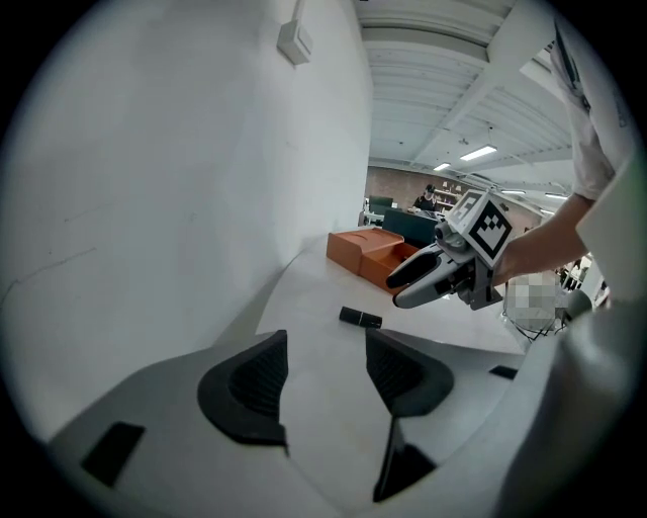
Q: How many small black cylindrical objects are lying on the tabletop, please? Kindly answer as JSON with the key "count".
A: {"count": 1}
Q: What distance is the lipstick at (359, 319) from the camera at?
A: 240 mm
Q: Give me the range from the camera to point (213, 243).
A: 200 mm
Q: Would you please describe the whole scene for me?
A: This is a wide-angle view past a gripper's dark fingers towards a white table beside a plain white wall, with a few items on the table. On the right, a person's arm reaches in with another gripper device that carries a black-and-white square marker. Behind the table is a large indoor workspace with ceiling lights and a person in dark clothing in the distance.
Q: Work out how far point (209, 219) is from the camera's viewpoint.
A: 186 mm
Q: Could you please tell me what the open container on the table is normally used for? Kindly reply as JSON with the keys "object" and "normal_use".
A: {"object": "box", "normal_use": "holding, storing or packaging items"}
